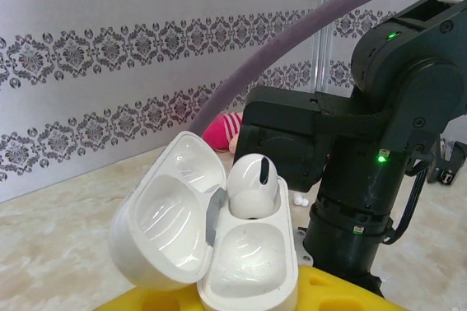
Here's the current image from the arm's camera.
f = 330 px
**Question:** The lid sits toward which compass direction, east or west, if this photo was taken with the camera level and looking south?
**Answer:** east

**Question:** If each half of the frame held a separate inventory, which half's inventory, right or left, would be missing the lid?
**Answer:** right

